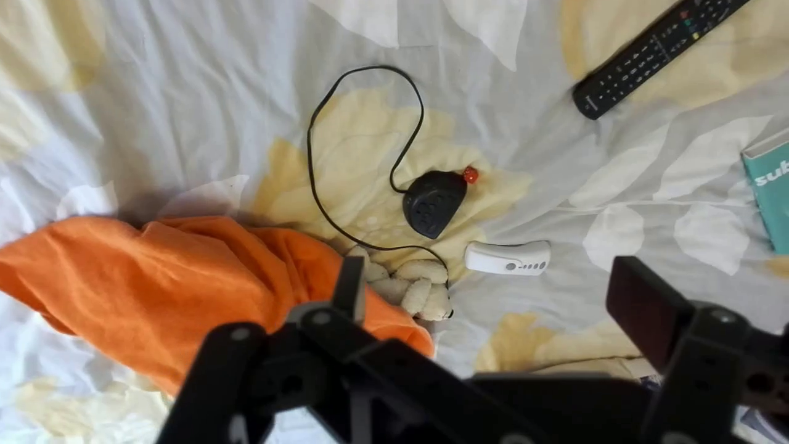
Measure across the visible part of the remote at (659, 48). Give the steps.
Actual size: about 4.6 cm
Opposite edges: (645, 30), (669, 61)
Apparent size = sqrt((669 - 645)^2 + (61 - 30)^2) = 39 px
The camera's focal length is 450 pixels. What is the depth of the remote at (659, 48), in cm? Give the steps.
Distance from the camera = focal length * actual size / apparent size = 450 * 4.6 / 39 = 53.1 cm
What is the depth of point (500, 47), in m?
0.510
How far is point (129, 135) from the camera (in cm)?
54.3
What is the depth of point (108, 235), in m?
0.572
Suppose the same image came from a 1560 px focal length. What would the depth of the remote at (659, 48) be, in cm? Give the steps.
Distance from the camera = focal length * actual size / apparent size = 1560 * 4.6 / 39 = 184.0 cm
